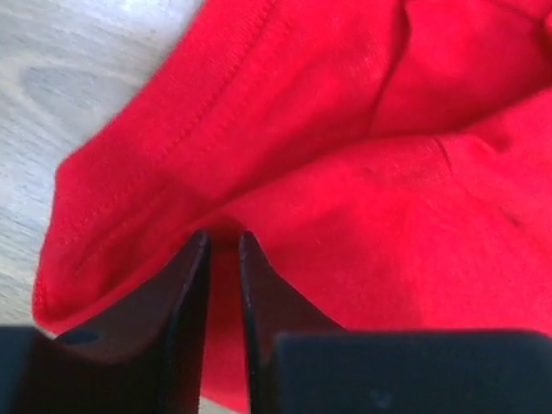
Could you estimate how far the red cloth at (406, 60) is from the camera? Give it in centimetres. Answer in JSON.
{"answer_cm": 14.4}
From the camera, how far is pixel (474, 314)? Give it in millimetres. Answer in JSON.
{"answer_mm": 168}
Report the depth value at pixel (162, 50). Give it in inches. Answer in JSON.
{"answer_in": 5.4}
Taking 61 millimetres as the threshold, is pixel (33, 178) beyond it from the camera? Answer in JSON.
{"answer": true}
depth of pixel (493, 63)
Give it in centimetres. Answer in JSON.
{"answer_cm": 14.9}
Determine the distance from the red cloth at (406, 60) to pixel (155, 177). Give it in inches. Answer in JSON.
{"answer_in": 3.1}
